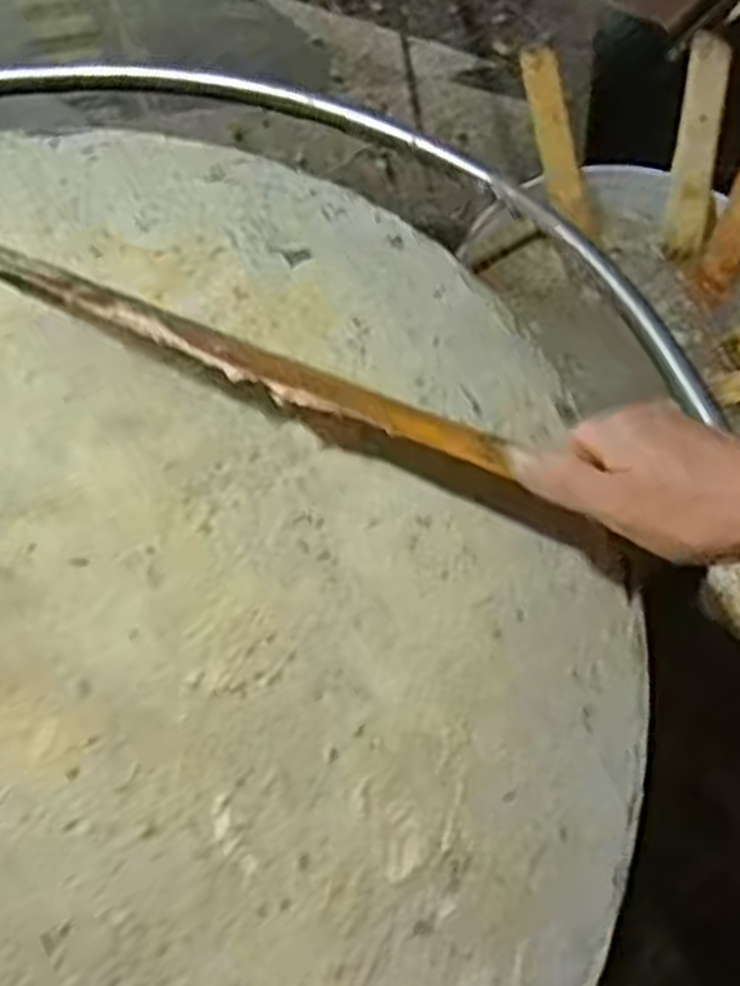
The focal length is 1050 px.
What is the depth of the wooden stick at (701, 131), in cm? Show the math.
Edges: (715, 32), (681, 259)
True size ≈ 19.3 cm
Size in pixels = √((715 - 681)² + (259 - 32)²) = 230 px
Distance = focal length × true size / size in pixels = 1050 × 19.3 / 230 = 88.1 cm
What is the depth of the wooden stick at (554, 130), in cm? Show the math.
Edges: (538, 46), (584, 233)
True size ≈ 16.0 cm
Size in pixels = √((584 - 538)² + (233 - 46)²) = 193 px
Distance = focal length × true size / size in pixels = 1050 × 16.0 / 193 = 87.0 cm
